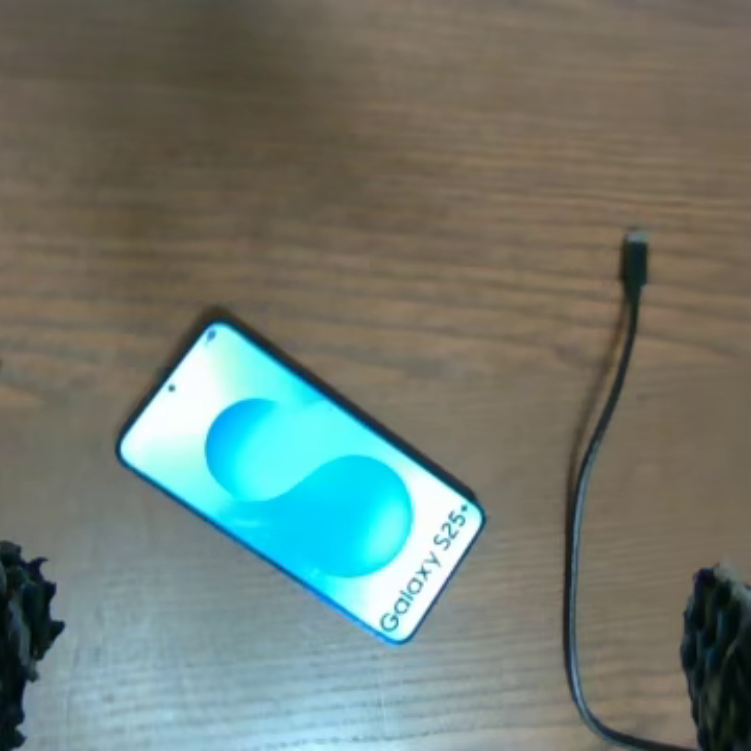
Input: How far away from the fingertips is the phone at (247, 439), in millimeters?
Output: 207 millimeters
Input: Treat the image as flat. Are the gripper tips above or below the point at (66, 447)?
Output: below
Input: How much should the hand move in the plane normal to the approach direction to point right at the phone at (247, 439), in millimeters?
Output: left by 55 millimeters; down by 82 millimeters
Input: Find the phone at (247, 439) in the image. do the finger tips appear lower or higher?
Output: lower
